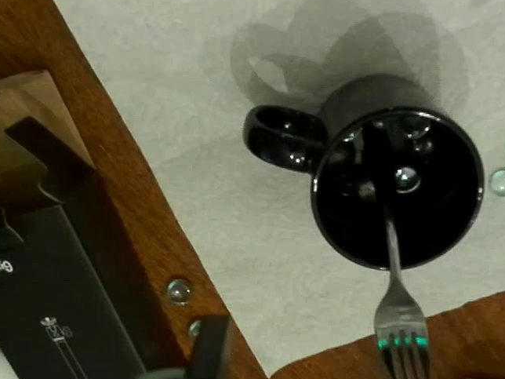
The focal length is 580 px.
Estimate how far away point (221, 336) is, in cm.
14.0
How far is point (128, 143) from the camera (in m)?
0.365
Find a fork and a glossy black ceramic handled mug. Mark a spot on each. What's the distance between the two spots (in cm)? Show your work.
Fork: at (401, 321), depth ~ 27.2 cm
Glossy black ceramic handled mug: at (383, 152), depth ~ 31.3 cm
Difference in the image plane ~ 8.8 cm
Depth difference = 31.3 - 27.2 = 4.1 cm
Distance = sqrt(difference in the image plane**2 + depth difference**2) = sqrt(8.8**2 + 4.1**2) = 9.7 cm
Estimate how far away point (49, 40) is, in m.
0.338
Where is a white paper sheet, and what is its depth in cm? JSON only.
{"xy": [205, 52], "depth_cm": 33.7}
